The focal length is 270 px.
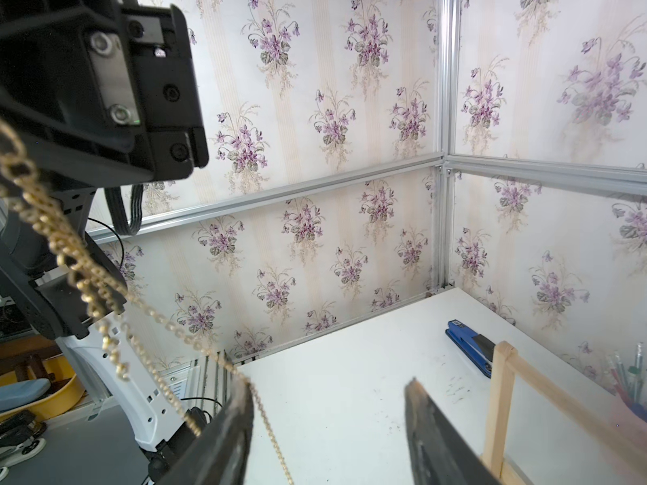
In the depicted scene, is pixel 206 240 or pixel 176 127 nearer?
pixel 176 127

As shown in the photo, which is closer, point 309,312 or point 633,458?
point 633,458

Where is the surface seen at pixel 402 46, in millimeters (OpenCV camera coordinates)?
(195, -455, 672)

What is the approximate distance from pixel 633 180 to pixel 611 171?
32mm

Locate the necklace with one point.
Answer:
[93, 269]

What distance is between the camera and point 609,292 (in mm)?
507

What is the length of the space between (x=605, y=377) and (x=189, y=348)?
3.113 feet

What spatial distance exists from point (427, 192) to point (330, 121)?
363 millimetres

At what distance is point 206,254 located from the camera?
684 mm

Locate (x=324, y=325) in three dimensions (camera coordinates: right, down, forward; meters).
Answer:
(0.004, 0.242, 0.858)

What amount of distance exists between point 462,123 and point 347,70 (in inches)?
12.95

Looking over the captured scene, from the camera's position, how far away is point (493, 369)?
349 mm

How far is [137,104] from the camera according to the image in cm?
10.3

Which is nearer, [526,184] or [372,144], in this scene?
[526,184]

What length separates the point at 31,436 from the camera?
1.914ft

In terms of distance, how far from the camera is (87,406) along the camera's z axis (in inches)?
25.90

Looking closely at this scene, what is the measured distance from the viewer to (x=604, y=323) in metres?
0.53

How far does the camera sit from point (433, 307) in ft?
2.64
